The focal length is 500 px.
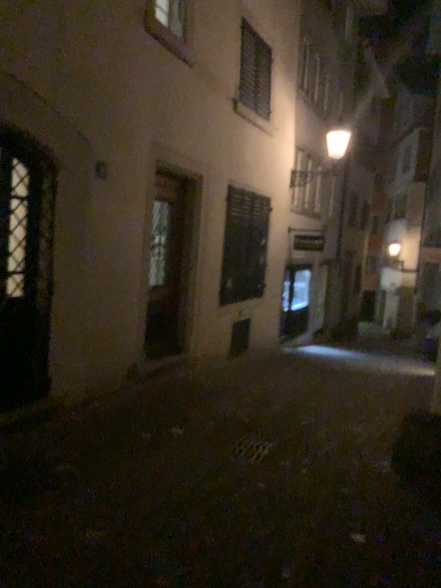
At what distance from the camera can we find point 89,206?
191 inches

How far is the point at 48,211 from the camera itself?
4543 millimetres

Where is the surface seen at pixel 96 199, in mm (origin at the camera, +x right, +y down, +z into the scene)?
(-1222, -870, 4918)

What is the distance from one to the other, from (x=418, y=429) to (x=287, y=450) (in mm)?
1164

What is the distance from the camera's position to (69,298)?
15.6 feet

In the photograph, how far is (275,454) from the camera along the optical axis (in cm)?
437

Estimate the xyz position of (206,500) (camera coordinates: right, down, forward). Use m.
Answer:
(-0.09, 1.46, 3.39)

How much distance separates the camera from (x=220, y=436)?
4750mm

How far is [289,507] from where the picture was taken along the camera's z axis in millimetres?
3355

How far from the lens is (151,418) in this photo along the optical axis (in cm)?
487

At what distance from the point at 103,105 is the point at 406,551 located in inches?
173

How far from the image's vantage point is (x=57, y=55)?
416 cm

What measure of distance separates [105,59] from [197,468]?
378 centimetres

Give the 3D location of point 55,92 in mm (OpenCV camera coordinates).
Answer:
(-1404, -1670, 4230)

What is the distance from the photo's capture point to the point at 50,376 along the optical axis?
4.71m

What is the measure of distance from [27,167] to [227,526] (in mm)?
3299
